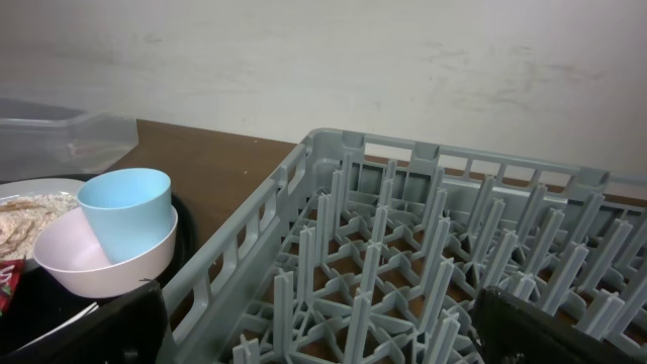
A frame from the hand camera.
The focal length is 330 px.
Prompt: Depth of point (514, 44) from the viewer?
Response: approximately 504 mm

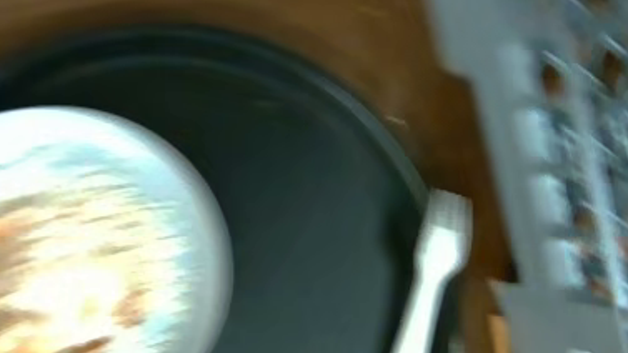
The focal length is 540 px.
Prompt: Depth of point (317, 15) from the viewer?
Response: approximately 369 mm

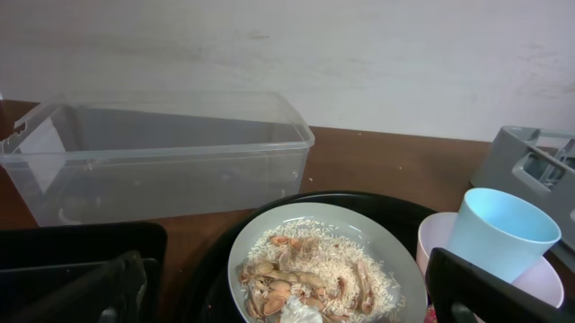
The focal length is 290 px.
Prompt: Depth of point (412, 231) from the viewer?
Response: approximately 371 mm

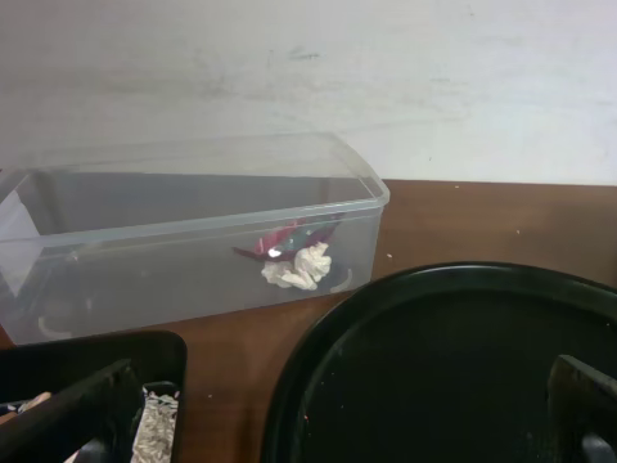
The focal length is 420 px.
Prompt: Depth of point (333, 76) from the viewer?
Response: approximately 559 mm

